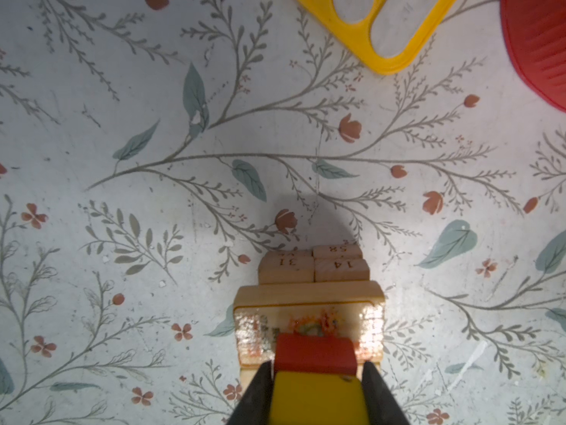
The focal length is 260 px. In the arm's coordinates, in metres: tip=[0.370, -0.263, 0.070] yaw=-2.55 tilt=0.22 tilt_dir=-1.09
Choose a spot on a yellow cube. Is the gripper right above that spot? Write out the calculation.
Yellow cube: pixel (318, 414)
Going straight down, the gripper lands at: (313, 379)
Error right in the picture ~ 0.001 m
Error up in the picture ~ 0.005 m, after correcting for the viewing angle (in raw pixels, the point is below the landing spot)
Picture right, in the arm's axes = (cos(yaw), sin(yaw)) = (cos(-2.55), sin(-2.55)) = (-0.830, -0.558)
Picture up, in the arm's axes = (-sin(yaw), cos(yaw)) = (0.558, -0.830)
Move = error right * picture right + error up * picture up = 0.001 * (-0.830, -0.558) + 0.005 * (0.558, -0.830) = (0.002, -0.005) m
New position = tip + move = (0.370, -0.263) + (0.002, -0.005) = (0.372, -0.268) m
Distance to move = sqrt(0.002**2 + (-0.005)**2) = 0.005 m
Lined up (within 0.02 m)? 0.005 < 0.02, so yes
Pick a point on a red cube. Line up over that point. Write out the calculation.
Red cube: pixel (315, 353)
Going straight down, the gripper lands at: (313, 379)
Error right in the picture ~ 0.001 m
Error up in the picture ~ 0.008 m
Picture right, in the arm's axes = (cos(yaw), sin(yaw)) = (cos(-2.55), sin(-2.55)) = (-0.830, -0.558)
Picture up, in the arm's axes = (-sin(yaw), cos(yaw)) = (0.558, -0.830)
Move = error right * picture right + error up * picture up = 0.001 * (-0.830, -0.558) + 0.008 * (0.558, -0.830) = (0.004, -0.007) m
New position = tip + move = (0.370, -0.263) + (0.004, -0.007) = (0.374, -0.270) m
Distance to move = sqrt(0.004**2 + (-0.007)**2) = 0.008 m
Lined up before the move (within 0.02 m)? 0.008 < 0.02, so yes
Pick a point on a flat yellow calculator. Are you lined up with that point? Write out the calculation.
Flat yellow calculator: pixel (378, 31)
Going straight down, the gripper lands at: (313, 379)
Error right in the picture ~ 0.028 m
Error up in the picture ~ 0.119 m
Picture right, in the arm's axes = (cos(yaw), sin(yaw)) = (cos(-2.55), sin(-2.55)) = (-0.830, -0.558)
Picture up, in the arm's axes = (-sin(yaw), cos(yaw)) = (0.558, -0.830)
Move = error right * picture right + error up * picture up = 0.028 * (-0.830, -0.558) + 0.119 * (0.558, -0.830) = (0.043, -0.114) m
New position = tip + move = (0.370, -0.263) + (0.043, -0.114) = (0.413, -0.377) m
Distance to move = sqrt(0.043**2 + (-0.114)**2) = 0.122 m
Lined up (within 0.02 m)? 0.122 >= 0.02, so no
